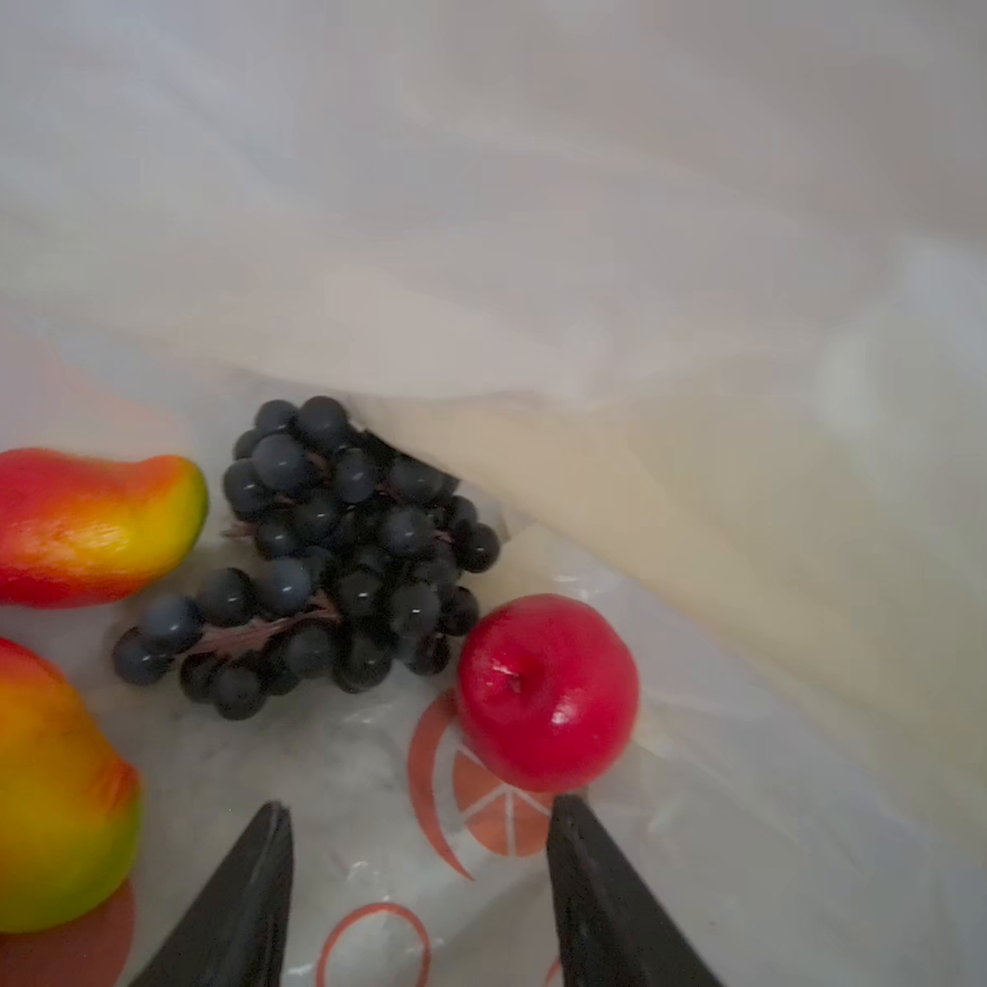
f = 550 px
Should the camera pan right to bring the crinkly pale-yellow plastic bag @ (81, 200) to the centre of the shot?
no

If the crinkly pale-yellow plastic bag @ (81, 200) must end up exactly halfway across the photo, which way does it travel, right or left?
right

